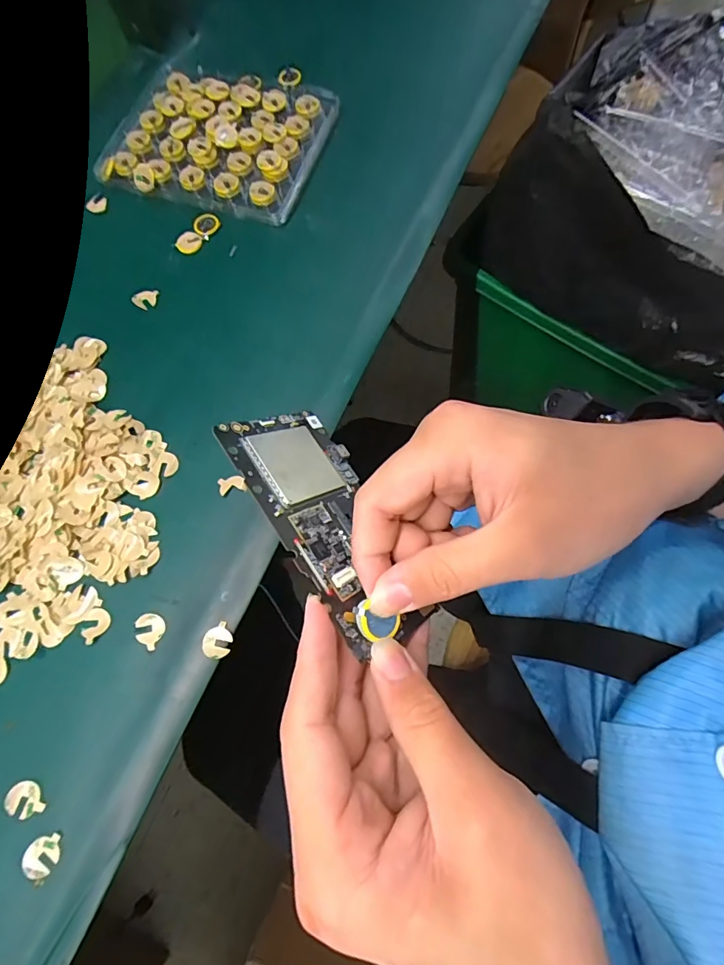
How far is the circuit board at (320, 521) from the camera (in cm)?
21.7
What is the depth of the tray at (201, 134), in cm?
38.8
